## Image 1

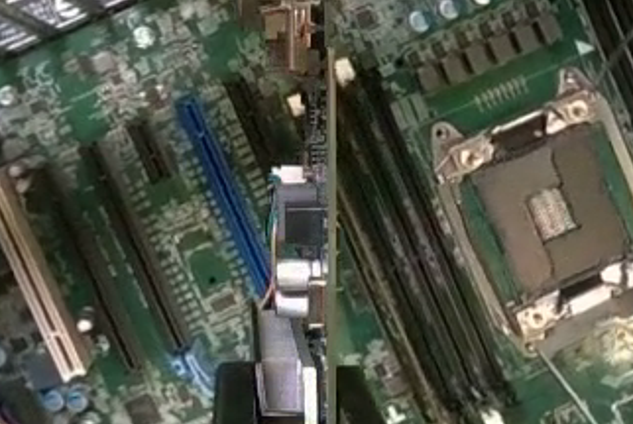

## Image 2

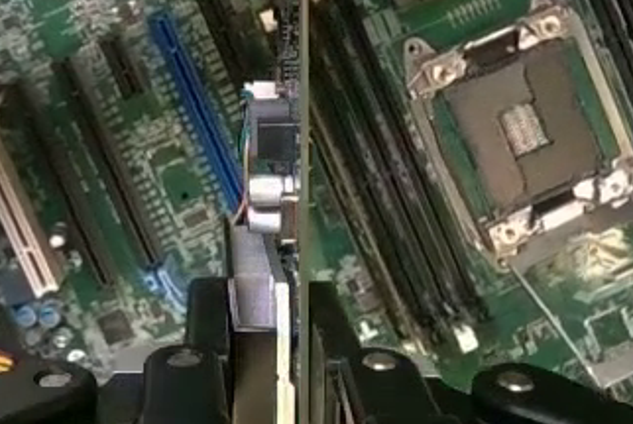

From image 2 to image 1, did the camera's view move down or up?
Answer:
up
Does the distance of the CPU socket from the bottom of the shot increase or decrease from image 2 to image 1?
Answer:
decrease
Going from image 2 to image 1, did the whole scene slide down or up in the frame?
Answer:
down
